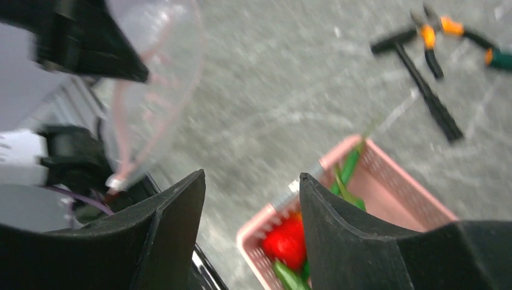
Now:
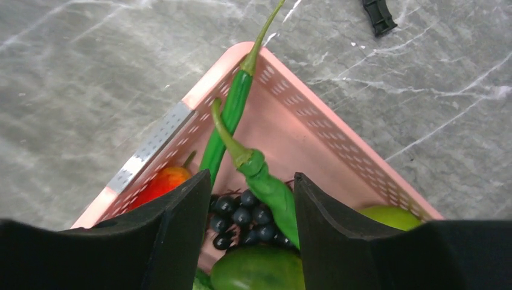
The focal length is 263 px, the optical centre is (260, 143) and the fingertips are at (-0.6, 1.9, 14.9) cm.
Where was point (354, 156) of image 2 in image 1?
[433, 217]
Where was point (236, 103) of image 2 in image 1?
[348, 167]
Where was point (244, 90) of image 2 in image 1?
[354, 161]
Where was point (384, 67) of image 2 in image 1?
[459, 162]
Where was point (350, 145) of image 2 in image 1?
[427, 204]
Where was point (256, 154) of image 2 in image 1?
[360, 200]
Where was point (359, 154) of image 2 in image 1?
[435, 213]
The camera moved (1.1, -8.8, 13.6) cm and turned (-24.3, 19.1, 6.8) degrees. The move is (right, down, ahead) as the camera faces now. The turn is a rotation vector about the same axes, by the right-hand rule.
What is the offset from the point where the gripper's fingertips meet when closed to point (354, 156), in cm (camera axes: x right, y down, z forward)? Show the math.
Same point in image 1: (433, 217)
Lens distortion: small
Corrected for the turn = (433, 217) rotated by (24.3, -19.1, -6.8) degrees = (325, 87)
Shift in y = 87 - 156 = -69 px
Pixels from centre = 87 - 143 = -56 px
Depth = (focal length * move down - pixels from centre * move ahead) / shift = (263 * (-8.8) - (-56) * 13.6) / (-69) = (-2314.4 - (-761.6)) / (-69) = -1552.8 / (-69) = 22.5 cm
Right of the camera = (x - centre x) * depth / focal length = (354 - 260) * 22.5 / 263 = 8.0 cm
Down from the camera = (y - centre y) * depth / focal length = (156 - 143) * 22.5 / 263 = 1.1 cm
Offset = (right, down, depth) - fingertips = (8.0, 1.1, 22.5) - (-0.6, 1.9, 14.9) = (8.6, -0.8, 7.6) cm
Is that point where the fingertips would close? no
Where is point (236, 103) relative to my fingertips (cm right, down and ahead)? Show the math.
Same point in image 1: (348, 167)
Lens distortion: small
Corrected for the turn = (348, 167) rotated by (24.3, -19.1, -6.8) degrees = (254, 47)
Shift in y = 47 - 103 = -56 px
Pixels from centre = 47 - 143 = -96 px
Depth = (focal length * move down - pixels from centre * move ahead) / shift = (263 * (-8.8) - (-96) * 13.6) / (-56) = (-2314.4 - (-1305.6)) / (-56) = -1008.8 / (-56) = 18.0 cm
Right of the camera = (x - centre x) * depth / focal length = (236 - 260) * 18.0 / 263 = -1.6 cm
Down from the camera = (y - centre y) * depth / focal length = (103 - 143) * 18.0 / 263 = -2.7 cm
Offset = (right, down, depth) - fingertips = (-1.6, -2.7, 18.0) - (-0.6, 1.9, 14.9) = (-1.0, -4.6, 3.1) cm
Is that point where the fingertips would close? no
